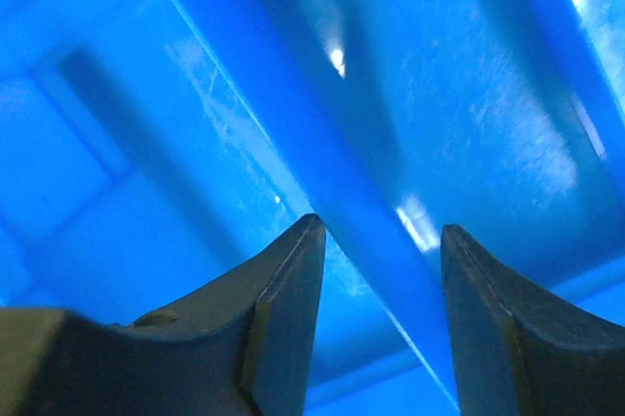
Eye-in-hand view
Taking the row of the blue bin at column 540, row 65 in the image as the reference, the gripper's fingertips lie below it.
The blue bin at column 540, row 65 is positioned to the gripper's right.
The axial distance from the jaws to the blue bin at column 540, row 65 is 6.3 cm.
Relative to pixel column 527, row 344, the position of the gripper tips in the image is higher.
